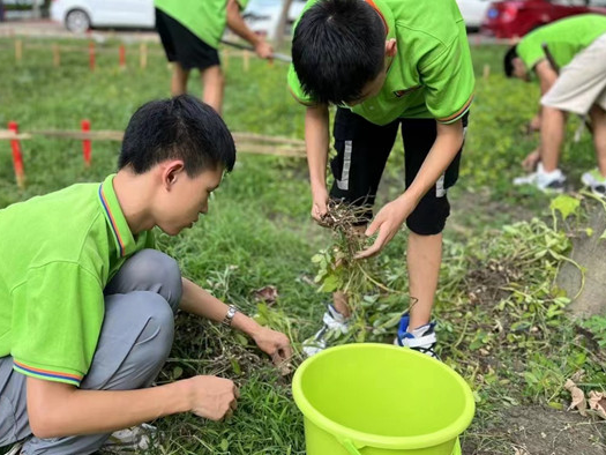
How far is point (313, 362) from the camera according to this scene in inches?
68.4

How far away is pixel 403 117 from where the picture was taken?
2293 mm

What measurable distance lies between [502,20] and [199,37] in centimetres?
1163

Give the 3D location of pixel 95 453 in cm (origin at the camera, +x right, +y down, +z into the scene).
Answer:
(-66, 71, 195)

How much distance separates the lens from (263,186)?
14.3 ft

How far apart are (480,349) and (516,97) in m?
4.93

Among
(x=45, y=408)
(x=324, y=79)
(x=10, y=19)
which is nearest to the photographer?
(x=45, y=408)

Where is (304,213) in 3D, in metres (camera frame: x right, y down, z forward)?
(0.00, -0.09, 4.00)

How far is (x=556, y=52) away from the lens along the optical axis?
183 inches

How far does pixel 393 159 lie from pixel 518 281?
2.36 m

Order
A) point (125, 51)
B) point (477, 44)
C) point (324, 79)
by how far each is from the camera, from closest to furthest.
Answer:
point (324, 79) → point (125, 51) → point (477, 44)

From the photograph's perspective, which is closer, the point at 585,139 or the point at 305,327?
the point at 305,327

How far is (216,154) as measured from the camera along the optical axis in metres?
1.65

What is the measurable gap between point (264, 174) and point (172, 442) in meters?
2.74

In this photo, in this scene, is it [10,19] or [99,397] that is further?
[10,19]

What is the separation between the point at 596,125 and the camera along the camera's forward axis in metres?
4.60

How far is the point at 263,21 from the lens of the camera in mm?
15499

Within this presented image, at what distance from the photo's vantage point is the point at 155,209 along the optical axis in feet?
5.48

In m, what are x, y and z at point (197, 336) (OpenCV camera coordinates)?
(-0.40, 0.41, 2.37)

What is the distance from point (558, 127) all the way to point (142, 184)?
367cm

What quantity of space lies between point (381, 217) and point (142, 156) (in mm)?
762

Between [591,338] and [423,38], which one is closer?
[423,38]

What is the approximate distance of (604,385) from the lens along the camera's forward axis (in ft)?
7.63
